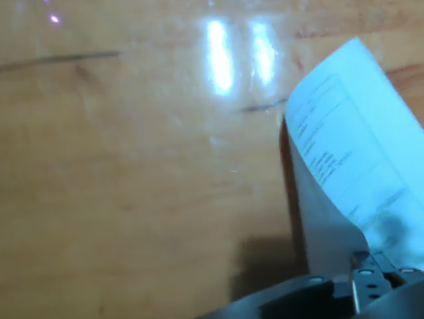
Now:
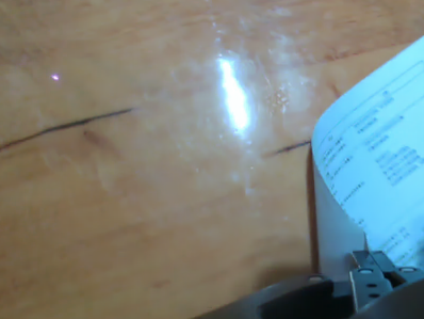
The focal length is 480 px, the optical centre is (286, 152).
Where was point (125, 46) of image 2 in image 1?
out of view
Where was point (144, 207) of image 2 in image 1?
[120, 139]
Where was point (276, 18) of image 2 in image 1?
out of view
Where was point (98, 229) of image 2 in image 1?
[78, 152]
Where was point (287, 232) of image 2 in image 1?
[239, 178]
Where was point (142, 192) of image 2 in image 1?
[120, 126]
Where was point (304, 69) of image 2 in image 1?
[275, 42]
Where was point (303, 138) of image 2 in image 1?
[264, 102]
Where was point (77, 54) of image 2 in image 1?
out of view
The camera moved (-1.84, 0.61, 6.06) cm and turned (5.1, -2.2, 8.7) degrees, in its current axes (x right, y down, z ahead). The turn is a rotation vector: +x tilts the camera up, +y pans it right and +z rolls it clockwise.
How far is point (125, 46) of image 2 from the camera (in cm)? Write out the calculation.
Same point in image 1: out of view, so can't triangulate
Depth ≈ 35.7 cm
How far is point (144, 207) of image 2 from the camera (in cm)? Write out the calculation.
Same point in image 1: (120, 139)
Lens distortion: small
Corrected for the turn = (120, 139) rotated by (-5.1, 2.2, -8.7) degrees = (143, 205)
Shift in y = 205 - 207 = -2 px, too small to triangulate
Depth ≈ 35.1 cm
